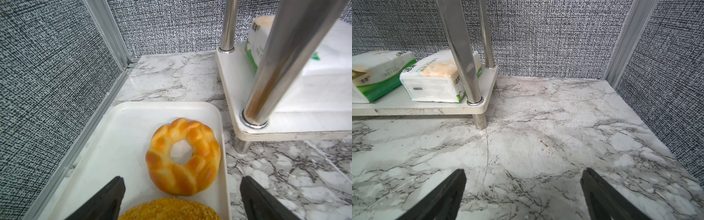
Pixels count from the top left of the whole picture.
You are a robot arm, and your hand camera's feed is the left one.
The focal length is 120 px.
gripper lateral delta to the white tray at pixel [122, 133] (cm; count left as positive): 10.6
distance from fingertips to the seeded loaf at pixel [169, 209] (cm): 4.6
depth of the white tray at pixel [122, 133] (cm): 22.7
